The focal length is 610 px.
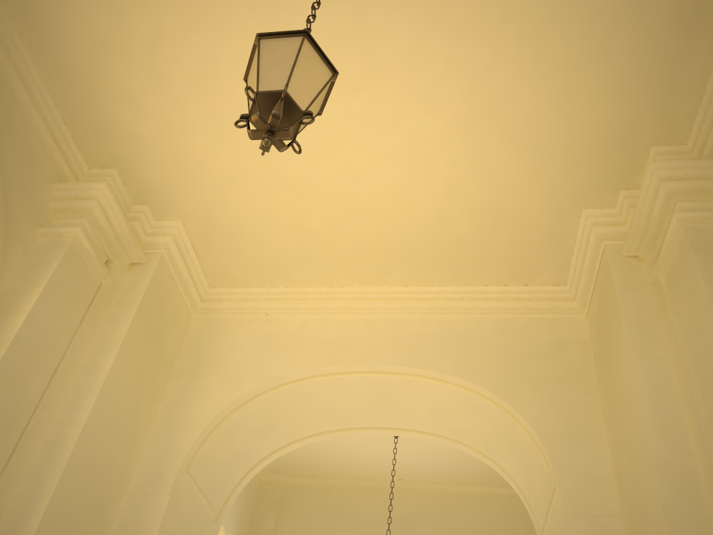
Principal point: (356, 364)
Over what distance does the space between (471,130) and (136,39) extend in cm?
289

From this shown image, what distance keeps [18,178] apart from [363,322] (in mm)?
3592

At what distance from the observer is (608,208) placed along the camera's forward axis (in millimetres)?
5777

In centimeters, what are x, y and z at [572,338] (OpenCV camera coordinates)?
(226, -27, 638)

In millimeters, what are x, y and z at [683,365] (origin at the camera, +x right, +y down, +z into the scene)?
(2453, 4, 4575)

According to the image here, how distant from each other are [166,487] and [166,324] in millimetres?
1794

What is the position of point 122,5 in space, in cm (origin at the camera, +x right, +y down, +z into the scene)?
(-184, -283, 481)

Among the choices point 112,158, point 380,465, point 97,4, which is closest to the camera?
point 97,4

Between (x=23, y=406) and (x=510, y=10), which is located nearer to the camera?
(x=510, y=10)

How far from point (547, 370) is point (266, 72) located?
428 cm

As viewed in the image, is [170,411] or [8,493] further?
[170,411]

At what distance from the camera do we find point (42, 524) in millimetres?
4639

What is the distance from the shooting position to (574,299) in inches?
259

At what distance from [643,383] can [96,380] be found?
4.61m

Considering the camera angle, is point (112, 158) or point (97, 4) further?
point (112, 158)

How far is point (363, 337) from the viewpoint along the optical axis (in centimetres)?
673

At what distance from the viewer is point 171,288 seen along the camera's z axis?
6.70 m

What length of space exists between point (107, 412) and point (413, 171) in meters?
3.57

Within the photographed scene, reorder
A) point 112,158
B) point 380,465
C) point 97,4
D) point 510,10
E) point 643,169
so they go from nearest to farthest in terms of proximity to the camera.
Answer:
point 510,10
point 97,4
point 643,169
point 112,158
point 380,465

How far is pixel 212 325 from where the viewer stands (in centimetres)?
712

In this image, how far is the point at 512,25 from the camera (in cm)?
461

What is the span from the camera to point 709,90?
4774mm

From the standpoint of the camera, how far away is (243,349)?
683 cm
